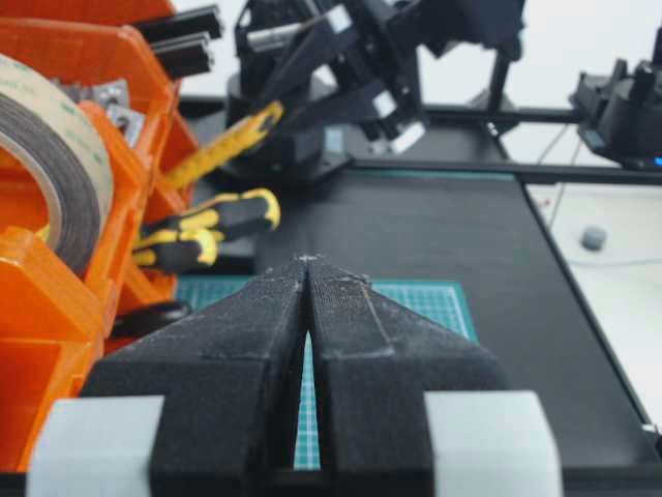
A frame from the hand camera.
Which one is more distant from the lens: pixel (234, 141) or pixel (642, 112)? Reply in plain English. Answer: Looks like pixel (642, 112).
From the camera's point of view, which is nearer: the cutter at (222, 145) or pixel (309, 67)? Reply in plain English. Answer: The nearer one is pixel (309, 67).
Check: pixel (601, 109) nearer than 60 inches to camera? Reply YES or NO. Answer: YES
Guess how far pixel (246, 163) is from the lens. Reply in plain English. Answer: Approximately 28.4 inches.
